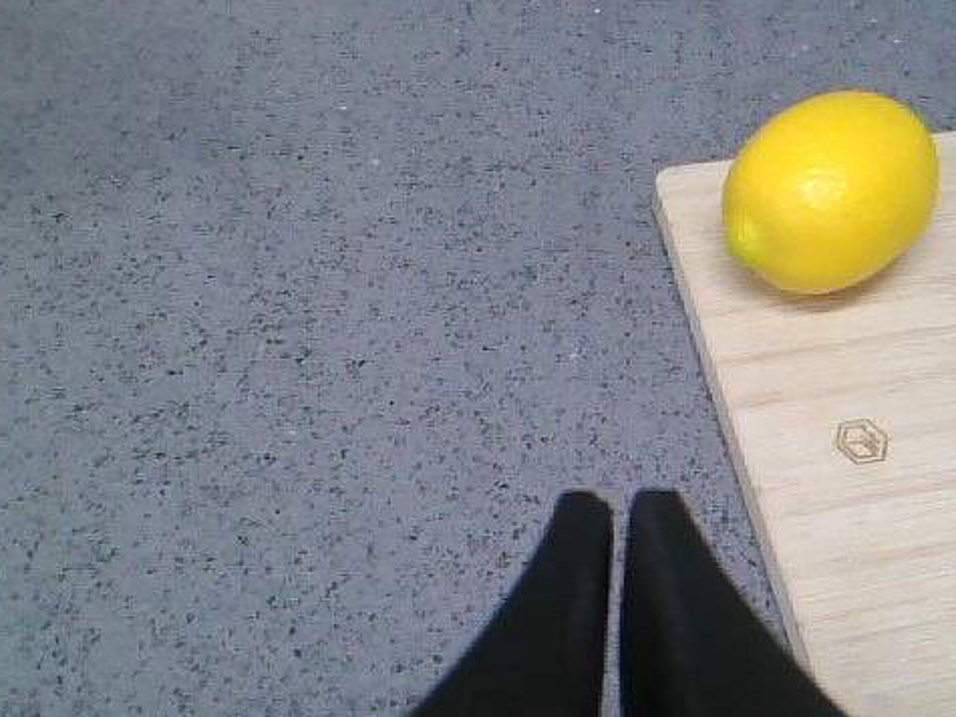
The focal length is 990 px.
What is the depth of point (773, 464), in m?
0.321
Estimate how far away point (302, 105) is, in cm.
45.5
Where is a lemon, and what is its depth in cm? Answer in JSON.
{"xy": [832, 188], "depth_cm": 32.3}
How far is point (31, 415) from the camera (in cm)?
34.8
